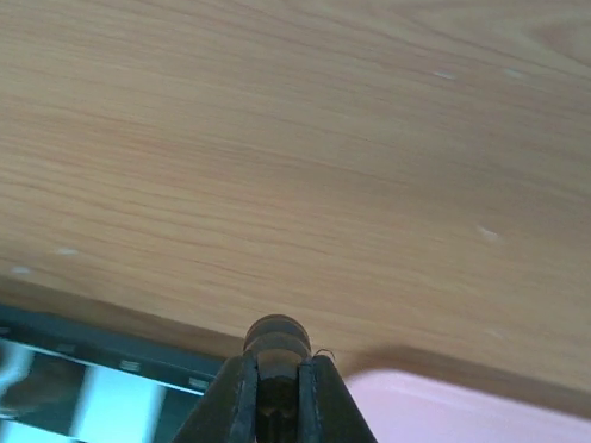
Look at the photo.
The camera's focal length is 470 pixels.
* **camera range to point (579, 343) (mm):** 221
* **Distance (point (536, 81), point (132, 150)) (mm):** 210
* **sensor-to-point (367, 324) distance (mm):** 223
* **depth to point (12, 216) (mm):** 232
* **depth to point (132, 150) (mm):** 237
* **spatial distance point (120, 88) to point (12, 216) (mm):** 86
